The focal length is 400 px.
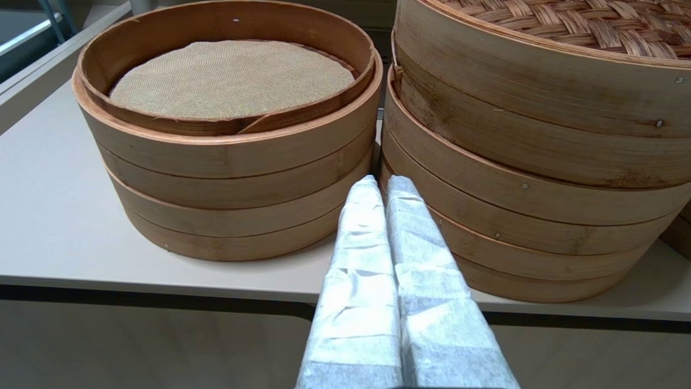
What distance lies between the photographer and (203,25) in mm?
414

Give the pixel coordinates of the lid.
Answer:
[573, 10]

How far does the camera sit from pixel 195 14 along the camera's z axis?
40.6 centimetres

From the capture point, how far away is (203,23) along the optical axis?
414 millimetres

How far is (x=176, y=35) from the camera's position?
408mm

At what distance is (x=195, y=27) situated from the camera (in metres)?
0.412
